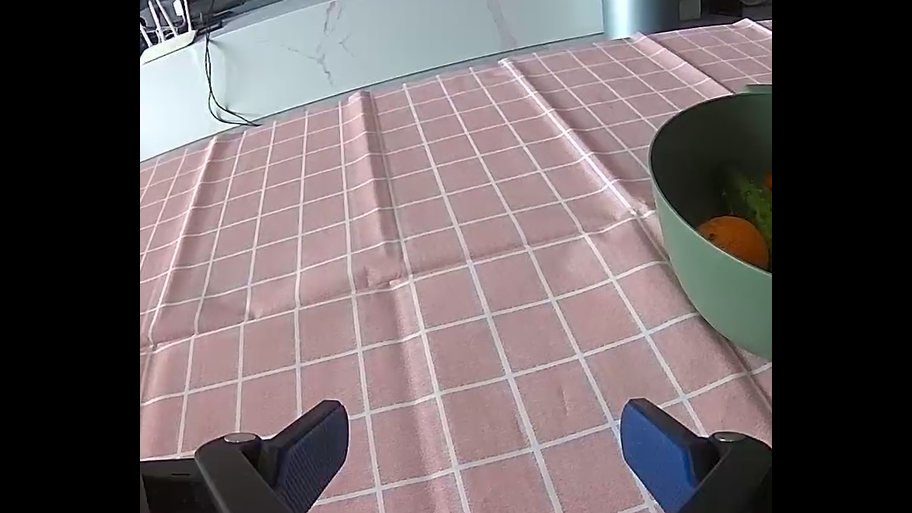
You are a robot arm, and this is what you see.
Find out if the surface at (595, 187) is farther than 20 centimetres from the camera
Yes
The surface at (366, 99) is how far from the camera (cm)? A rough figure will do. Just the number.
62
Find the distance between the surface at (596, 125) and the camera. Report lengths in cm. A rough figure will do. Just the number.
49
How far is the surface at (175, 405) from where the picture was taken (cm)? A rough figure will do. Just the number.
32
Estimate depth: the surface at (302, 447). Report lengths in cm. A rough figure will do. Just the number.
11
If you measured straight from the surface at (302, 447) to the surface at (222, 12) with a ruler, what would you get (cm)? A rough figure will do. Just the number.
199
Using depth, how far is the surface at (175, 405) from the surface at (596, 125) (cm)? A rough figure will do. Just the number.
40
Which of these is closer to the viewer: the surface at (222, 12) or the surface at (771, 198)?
surface at (771, 198)
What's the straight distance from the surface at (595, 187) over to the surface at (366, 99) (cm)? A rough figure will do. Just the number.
31
